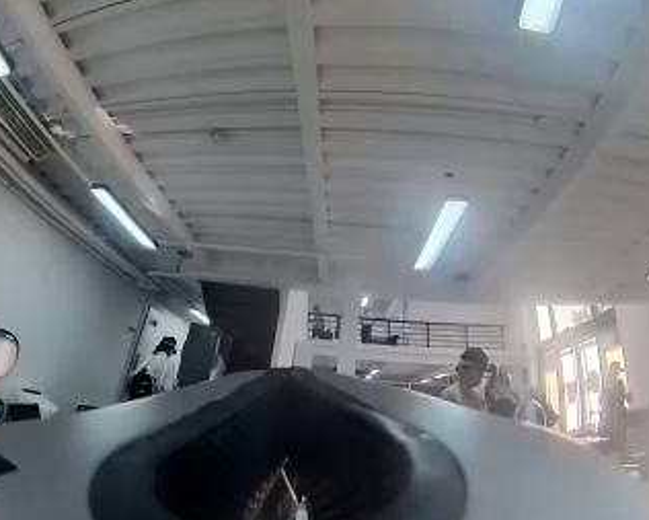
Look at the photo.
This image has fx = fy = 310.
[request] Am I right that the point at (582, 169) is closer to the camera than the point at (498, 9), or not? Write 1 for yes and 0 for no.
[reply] 0
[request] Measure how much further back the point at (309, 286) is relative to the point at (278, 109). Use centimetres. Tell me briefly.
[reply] About 226cm further away.
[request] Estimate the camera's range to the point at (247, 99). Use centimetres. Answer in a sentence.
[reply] The depth is 183cm.
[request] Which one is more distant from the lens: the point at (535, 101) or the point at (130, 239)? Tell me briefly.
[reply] The point at (130, 239), I'd say.
